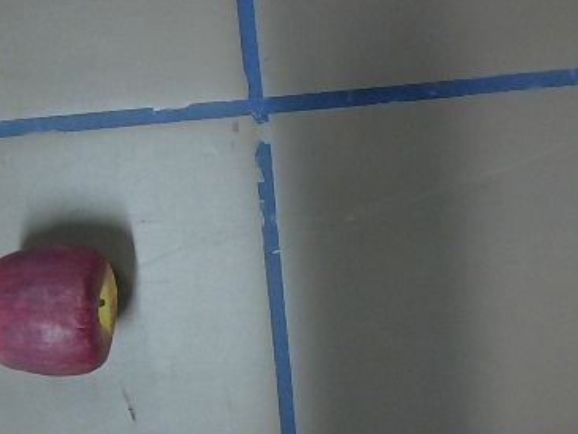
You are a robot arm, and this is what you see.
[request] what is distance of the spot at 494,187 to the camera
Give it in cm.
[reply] 45.5 centimeters, roughly.
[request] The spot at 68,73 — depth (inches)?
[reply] It's 17.0 inches away.
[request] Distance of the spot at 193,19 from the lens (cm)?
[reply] Maybe 42.5 centimeters.
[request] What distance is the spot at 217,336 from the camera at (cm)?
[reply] 47.5 centimeters.
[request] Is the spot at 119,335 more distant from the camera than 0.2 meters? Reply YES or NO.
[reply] YES
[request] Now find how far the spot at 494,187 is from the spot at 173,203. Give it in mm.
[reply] Close to 197 millimeters.
